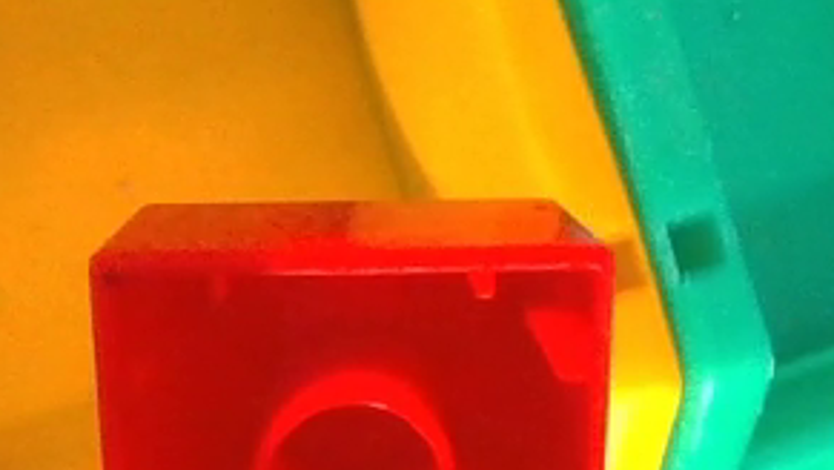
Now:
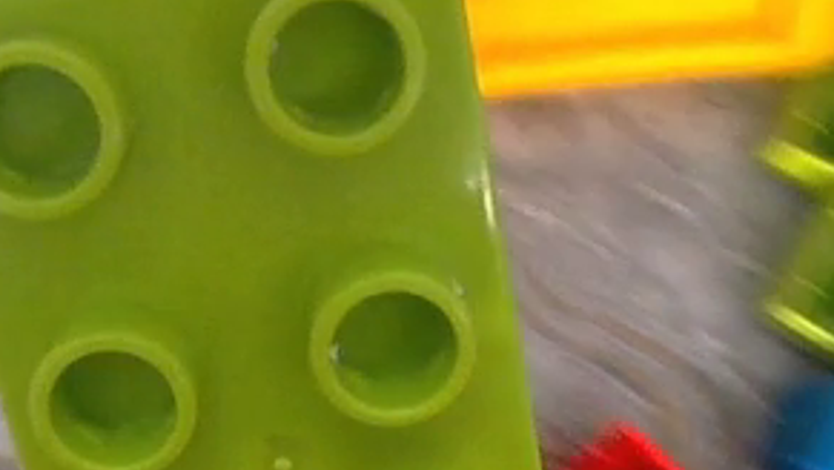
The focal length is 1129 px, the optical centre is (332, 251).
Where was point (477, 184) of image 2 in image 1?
moved
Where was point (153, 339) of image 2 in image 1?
moved
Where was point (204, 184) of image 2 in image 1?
out of view
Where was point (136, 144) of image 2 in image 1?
out of view
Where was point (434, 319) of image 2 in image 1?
moved
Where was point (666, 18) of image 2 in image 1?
out of view
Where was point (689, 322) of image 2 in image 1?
out of view
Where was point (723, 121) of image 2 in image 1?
out of view
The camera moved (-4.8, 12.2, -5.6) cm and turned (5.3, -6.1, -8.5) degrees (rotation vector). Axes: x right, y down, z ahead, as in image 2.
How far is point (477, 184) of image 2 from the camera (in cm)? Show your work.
In image 1: it moved, so can't triangulate
Depth ~ 6.6 cm
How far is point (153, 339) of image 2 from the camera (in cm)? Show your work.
In image 1: it moved, so can't triangulate
Depth ~ 6.5 cm
